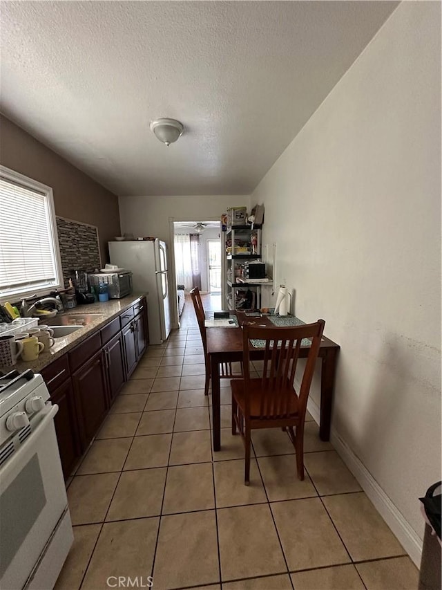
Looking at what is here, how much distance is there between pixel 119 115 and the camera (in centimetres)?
179

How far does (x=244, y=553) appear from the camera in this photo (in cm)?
111

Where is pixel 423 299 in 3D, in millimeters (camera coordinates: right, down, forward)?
(834, 20, 976)

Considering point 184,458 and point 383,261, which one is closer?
point 383,261

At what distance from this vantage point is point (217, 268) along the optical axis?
351 inches

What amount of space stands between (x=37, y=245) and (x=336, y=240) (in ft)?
8.22

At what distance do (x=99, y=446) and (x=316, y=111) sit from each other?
3.00m

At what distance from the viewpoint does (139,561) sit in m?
1.08

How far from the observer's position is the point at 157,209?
13.8 ft

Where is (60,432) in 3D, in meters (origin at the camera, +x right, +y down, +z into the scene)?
(-0.94, 0.80, 1.38)

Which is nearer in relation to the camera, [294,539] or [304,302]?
[294,539]

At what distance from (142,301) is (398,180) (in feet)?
9.99

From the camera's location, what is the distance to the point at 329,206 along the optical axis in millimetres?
1664

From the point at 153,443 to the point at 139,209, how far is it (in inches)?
145

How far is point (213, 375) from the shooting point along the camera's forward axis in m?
1.56

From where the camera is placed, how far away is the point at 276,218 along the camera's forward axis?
2.83 metres

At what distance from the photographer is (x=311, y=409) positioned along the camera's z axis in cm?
207

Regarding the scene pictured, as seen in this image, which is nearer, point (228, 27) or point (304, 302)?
point (228, 27)

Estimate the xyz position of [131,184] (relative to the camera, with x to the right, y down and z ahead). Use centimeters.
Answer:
(-132, -163, 349)

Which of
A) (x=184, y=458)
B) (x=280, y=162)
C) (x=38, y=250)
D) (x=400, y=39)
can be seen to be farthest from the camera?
(x=280, y=162)

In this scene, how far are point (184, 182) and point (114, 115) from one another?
1.76 m

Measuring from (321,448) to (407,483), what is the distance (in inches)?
26.2

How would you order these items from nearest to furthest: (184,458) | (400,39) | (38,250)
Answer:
(400,39), (184,458), (38,250)
